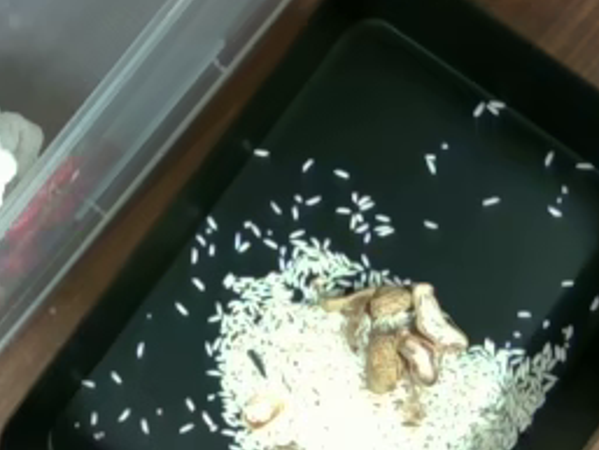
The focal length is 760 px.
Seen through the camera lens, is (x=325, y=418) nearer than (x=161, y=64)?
No

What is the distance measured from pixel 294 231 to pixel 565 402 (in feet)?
0.447

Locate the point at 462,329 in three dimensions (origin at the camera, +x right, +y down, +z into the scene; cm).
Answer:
(7.0, 4.6, 33.4)

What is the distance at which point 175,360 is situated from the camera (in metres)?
0.328

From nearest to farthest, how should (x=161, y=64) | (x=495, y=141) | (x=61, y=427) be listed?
(x=161, y=64)
(x=61, y=427)
(x=495, y=141)

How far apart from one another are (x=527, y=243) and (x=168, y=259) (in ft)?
0.516

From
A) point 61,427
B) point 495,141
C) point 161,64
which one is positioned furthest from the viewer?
point 495,141

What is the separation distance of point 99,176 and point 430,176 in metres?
0.144

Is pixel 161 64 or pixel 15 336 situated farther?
pixel 15 336

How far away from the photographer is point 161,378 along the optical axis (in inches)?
12.88

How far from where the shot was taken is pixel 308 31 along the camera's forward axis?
32.2cm

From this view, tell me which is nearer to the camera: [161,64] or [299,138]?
[161,64]

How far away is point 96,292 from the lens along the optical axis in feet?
1.094

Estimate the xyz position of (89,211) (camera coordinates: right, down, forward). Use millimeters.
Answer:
(-92, -6, 326)

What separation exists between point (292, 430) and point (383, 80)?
6.28 inches

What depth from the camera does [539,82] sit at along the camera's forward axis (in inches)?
12.72

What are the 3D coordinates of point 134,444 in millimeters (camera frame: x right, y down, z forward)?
(-73, 97, 323)

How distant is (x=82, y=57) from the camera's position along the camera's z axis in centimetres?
34.3

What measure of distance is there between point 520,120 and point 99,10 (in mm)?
196

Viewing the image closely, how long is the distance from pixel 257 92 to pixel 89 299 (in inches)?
4.64

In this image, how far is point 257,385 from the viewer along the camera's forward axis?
0.327 metres

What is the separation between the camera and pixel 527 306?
0.337 metres

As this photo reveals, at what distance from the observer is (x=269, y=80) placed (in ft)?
1.066
